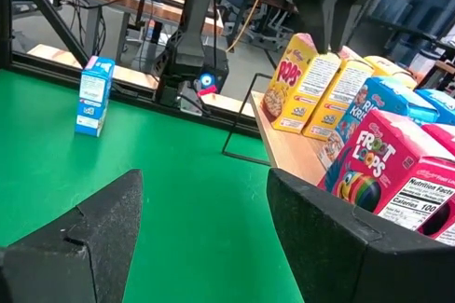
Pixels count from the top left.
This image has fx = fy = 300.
1. How wide is the blue cereal box located at (97, 74) from the gripper's point of view? (Unit: inches)
1.7 inches
2. Tell me which of the yellow box located at (356, 70) and the blue cereal box located at (97, 74) is more distant from the lens.
the blue cereal box
3. length the blue cereal box located at (97, 74) please
(Unit: inches)
5.3 inches
